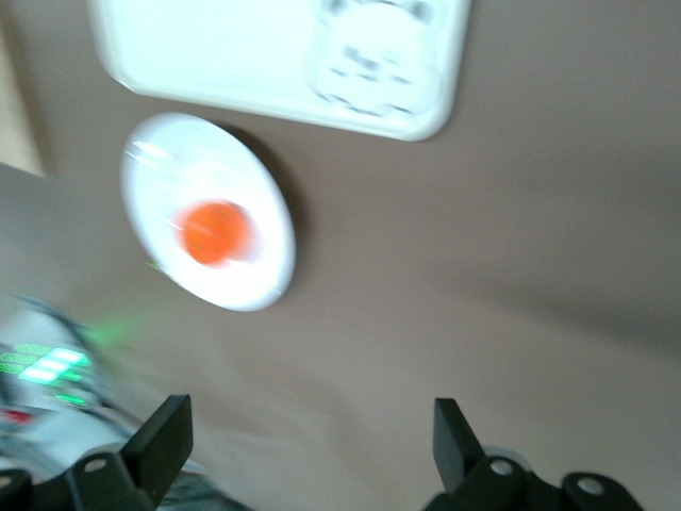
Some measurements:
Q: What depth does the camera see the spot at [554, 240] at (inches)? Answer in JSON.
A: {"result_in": 13.2}
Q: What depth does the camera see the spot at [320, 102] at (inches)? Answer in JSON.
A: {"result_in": 14.6}
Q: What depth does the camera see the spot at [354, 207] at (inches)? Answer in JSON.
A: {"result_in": 15.9}
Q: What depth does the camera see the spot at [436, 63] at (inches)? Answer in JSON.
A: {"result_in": 12.4}
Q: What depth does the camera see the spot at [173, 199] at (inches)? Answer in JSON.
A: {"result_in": 19.5}
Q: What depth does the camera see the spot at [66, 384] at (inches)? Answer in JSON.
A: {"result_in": 30.2}
